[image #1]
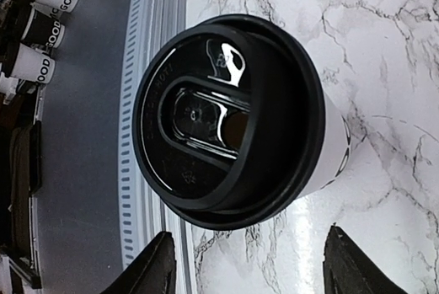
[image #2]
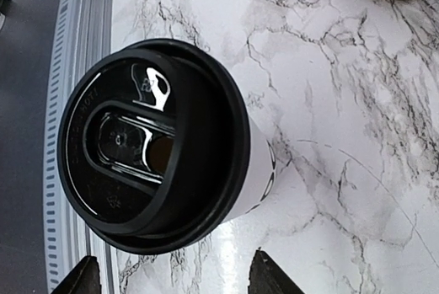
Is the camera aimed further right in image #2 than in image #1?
Yes
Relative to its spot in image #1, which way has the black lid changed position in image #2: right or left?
Left
